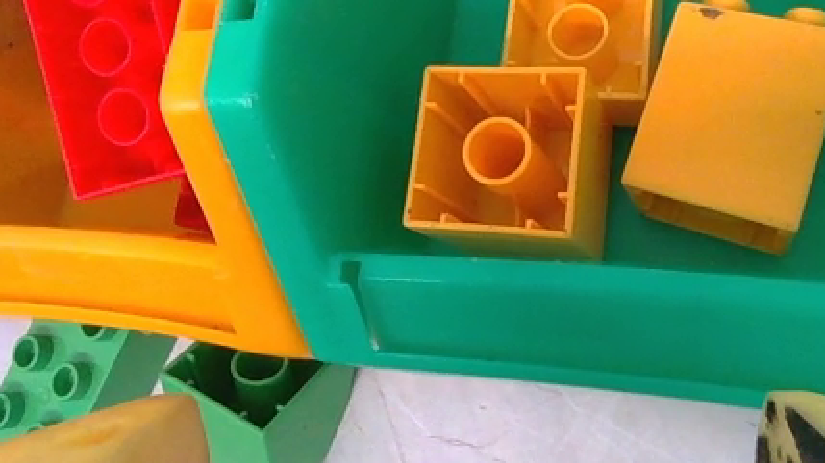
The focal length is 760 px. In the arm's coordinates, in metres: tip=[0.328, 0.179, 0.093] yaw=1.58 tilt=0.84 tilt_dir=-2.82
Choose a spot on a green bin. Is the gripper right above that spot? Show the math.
Green bin: pixel (631, 348)
Going straight down, the gripper lands at: (596, 419)
Gap right in the image ≈ 0.013 m
Gap up in the image ≈ 0.012 m
Image right, in the arm's axes = (cos(yaw), sin(yaw)) = (cos(1.58), sin(1.58)) = (-0.009, 1.000)
Image up, in the arm's axes = (-sin(yaw), cos(yaw)) = (-1.000, -0.009)
Move = gap right × image right + gap up × image up = 0.013 × (-0.009, 1.000) + 0.012 × (-1.000, -0.009) = (-0.012, 0.013) m
Goal = tip + move = (0.328, 0.179) + (-0.012, 0.013) = (0.316, 0.192) m
Distance to move = √((-0.012)² + 0.013²) = 0.018 m
Lined up (within 0.02 m)? 0.018 < 0.02, so yes
